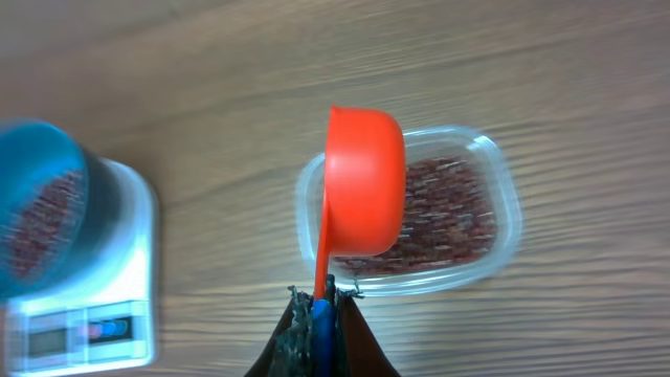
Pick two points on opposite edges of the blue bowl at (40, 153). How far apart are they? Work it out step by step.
Real size ≈ 13.9 cm
Edge pixels: (59, 130), (59, 281)
Size in the image = 281 − 130 = 151 px
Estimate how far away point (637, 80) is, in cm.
31.3
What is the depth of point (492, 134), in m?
0.327
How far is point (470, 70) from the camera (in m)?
0.351
